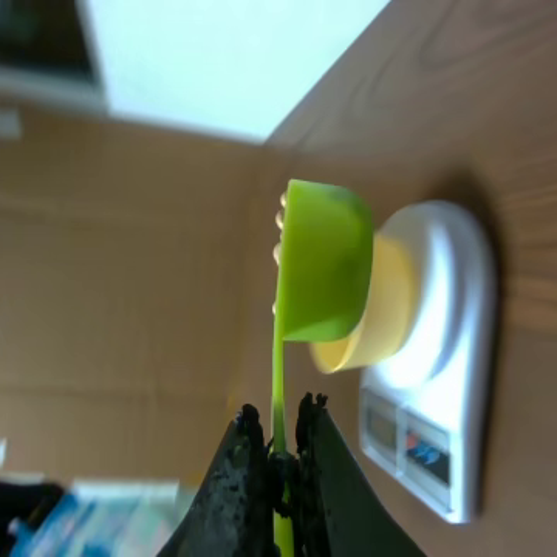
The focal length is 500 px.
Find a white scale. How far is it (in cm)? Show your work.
Location: (421, 415)
Edges: (415, 494), (440, 201)
Span in the image = √((440 − 415)² + (494 − 201)²) = 294 px
Physical span ≈ 21.8 cm
Distance from the camera = focal length × physical span / span in the image = 500 × 21.8 / 294 = 37.1 cm
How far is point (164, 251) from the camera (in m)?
1.112
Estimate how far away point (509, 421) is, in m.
0.311
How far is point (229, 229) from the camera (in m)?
1.143
